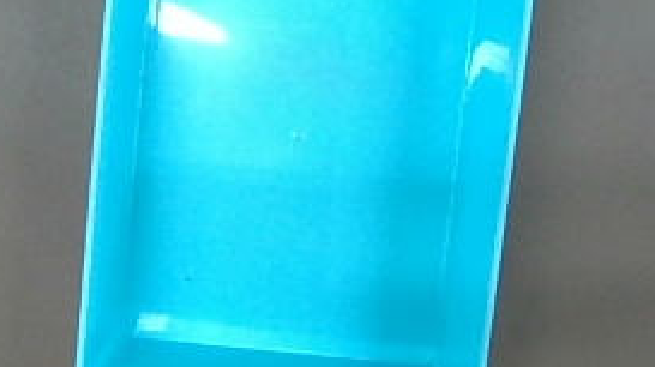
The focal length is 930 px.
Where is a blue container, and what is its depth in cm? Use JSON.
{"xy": [320, 22], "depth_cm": 62.7}
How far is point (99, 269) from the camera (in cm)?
56.9
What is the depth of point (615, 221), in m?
0.643
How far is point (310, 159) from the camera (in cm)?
63.7
